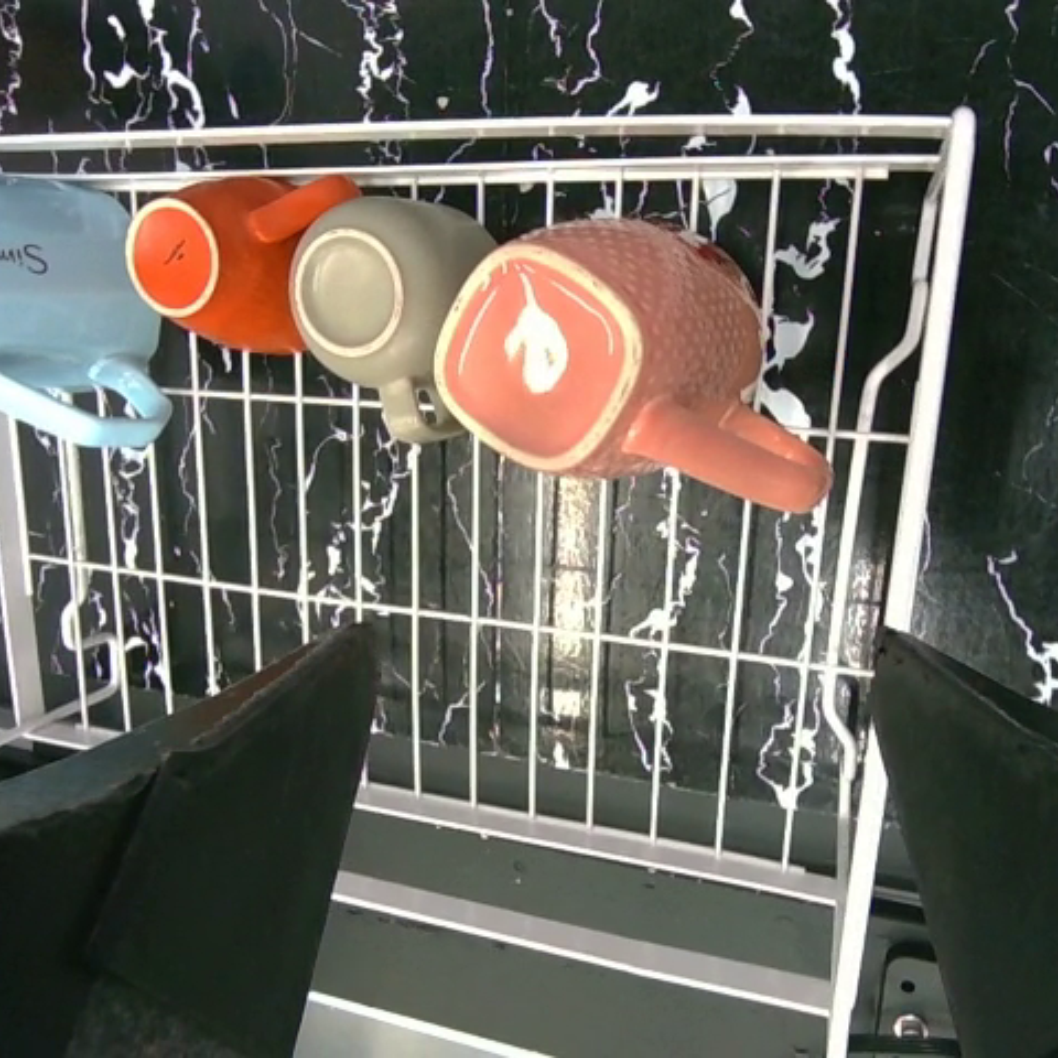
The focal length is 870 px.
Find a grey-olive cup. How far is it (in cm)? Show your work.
Position in the image: (382, 265)
Endpoints: (370, 385), (403, 199)
Size in pixels = sqrt((403 - 370)**2 + (385 - 199)**2) = 189 px
True size ~ 6.0 cm
Depth = focal length * true size / size in pixels = 870 * 6.0 / 189 = 27.6 cm
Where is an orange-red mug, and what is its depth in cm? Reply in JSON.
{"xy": [210, 247], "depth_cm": 27.9}
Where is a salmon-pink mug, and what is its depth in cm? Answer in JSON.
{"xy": [598, 353], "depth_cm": 20.1}
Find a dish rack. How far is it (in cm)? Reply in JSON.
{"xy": [150, 516], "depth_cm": 43.9}
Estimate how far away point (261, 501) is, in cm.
41.8
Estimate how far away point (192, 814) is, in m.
0.09
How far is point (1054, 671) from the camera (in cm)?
33.2
